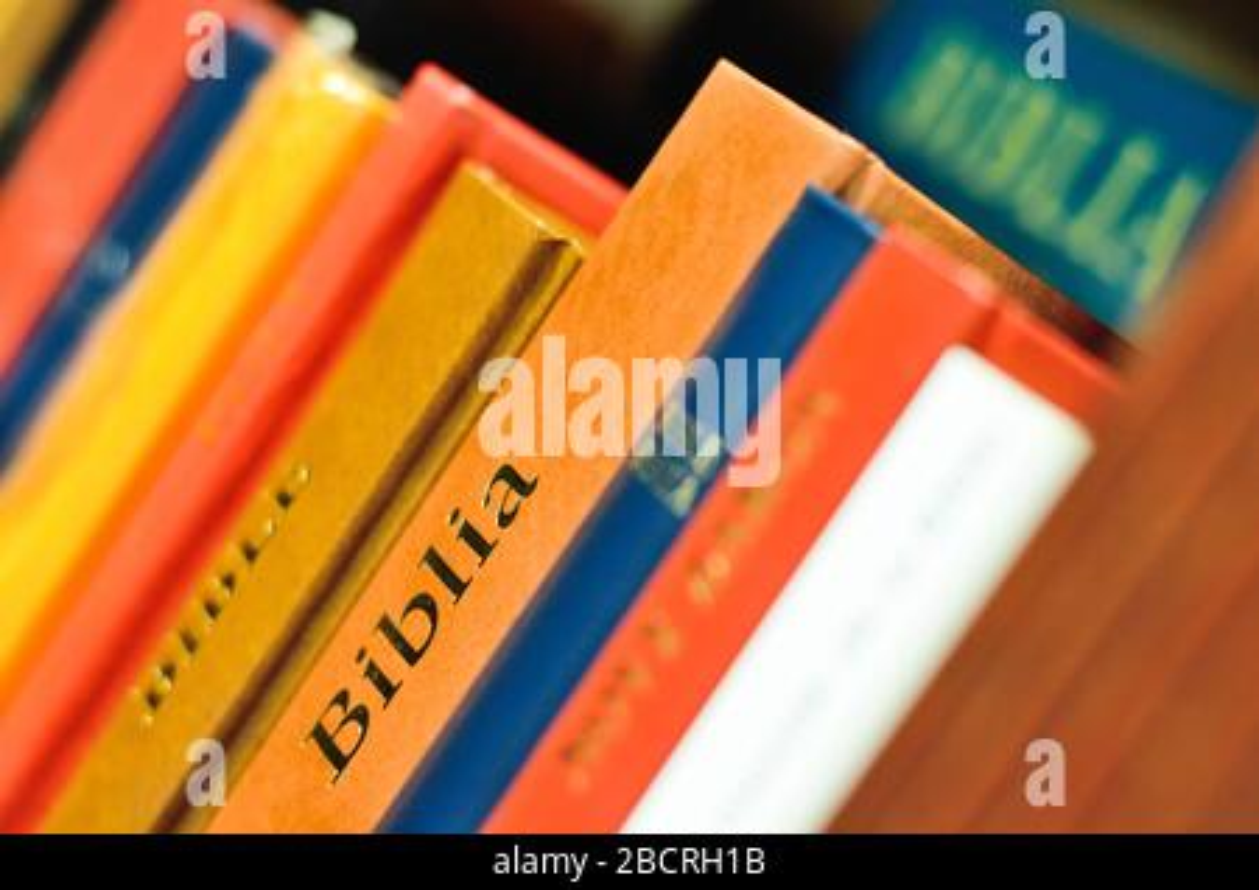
Operator: How far is the white book spine at (871, 605) from me, looking through this camera? No need to be exact.
Robot: 437 mm
Operator: How far back from the lens is the book at (563, 491)? No need to be exact.
Robot: 482 mm
Operator: Give me the range from the camera to the yellow book spine at (331, 505). No need to be exact.
Robot: 528 mm
Operator: Depth estimate for the blue book at (630, 530), please. No need to be exact.
Robot: 469 mm
Operator: Give an estimate of the distance between the white book spine at (871, 605) and the yellow book spine at (331, 505). No need to be exact.
Robot: 142 mm
Operator: Along the viewing direction, how far away is the red book spine at (776, 524)? No need to be exact.
Robot: 446 mm
